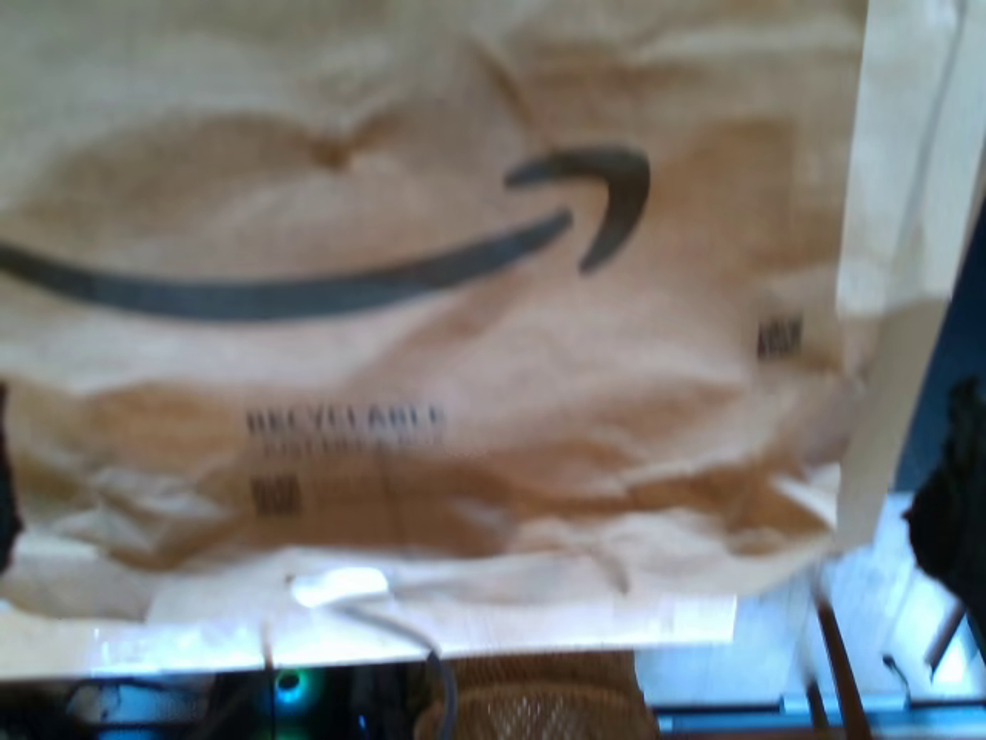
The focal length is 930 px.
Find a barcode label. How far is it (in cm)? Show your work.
Location: (275, 494)
Endpoints: (253, 497), (301, 494)
Size in the image = sqrt((301 - 253)^2 + (497 - 494)^2) = 48 px
Real size ≈ 2.4 cm
Depth = focal length * real size / size in the image = 930 * 2.4 / 48 = 46.5 cm
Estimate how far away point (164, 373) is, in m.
0.42
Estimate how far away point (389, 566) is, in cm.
48.8
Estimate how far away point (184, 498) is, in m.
0.47
